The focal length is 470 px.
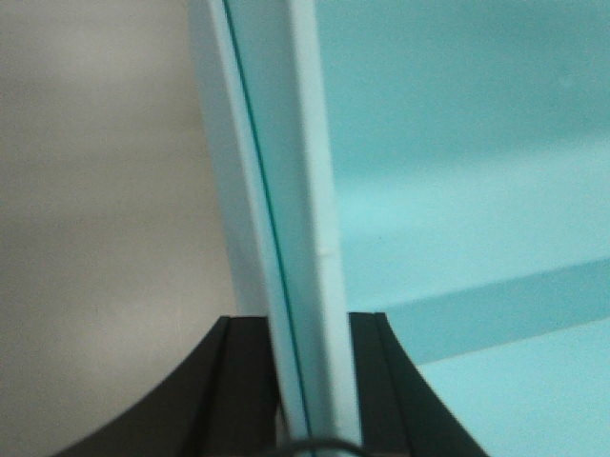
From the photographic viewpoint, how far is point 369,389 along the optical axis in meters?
0.078

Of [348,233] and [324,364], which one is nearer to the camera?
[324,364]

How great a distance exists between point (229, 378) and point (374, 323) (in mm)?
32

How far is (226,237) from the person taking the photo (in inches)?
12.08

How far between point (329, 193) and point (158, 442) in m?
0.044

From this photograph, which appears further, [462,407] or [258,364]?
[462,407]

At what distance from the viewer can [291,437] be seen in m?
0.080

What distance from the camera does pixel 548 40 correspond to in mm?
218

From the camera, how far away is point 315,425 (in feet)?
0.257

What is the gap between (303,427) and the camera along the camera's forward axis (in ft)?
0.264

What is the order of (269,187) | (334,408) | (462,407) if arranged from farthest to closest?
(462,407)
(269,187)
(334,408)

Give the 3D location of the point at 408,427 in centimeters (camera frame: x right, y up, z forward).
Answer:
(1.7, -3.2, 7.0)

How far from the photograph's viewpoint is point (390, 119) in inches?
8.98

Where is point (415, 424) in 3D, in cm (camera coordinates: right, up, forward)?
(1.8, -3.2, 7.1)

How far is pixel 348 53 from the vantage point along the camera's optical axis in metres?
0.215

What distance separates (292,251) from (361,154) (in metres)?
0.153

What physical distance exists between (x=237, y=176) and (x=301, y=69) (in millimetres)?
43
